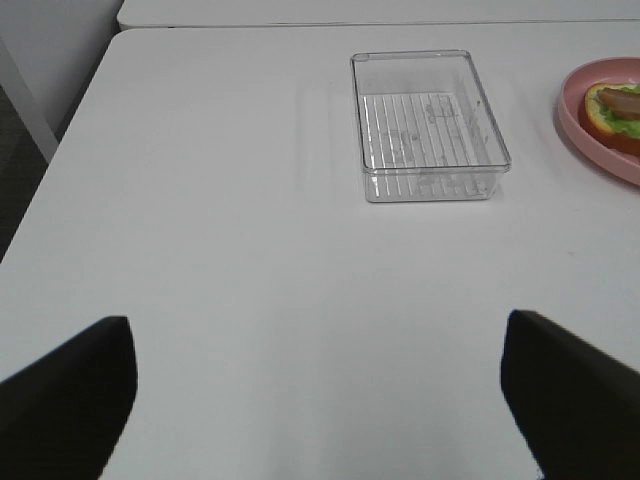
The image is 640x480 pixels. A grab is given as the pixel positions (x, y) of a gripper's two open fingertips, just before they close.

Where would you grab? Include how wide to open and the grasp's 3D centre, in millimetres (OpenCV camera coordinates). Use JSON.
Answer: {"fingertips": [[345, 134], [369, 134]], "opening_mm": 25, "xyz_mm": [42, -89, 524]}

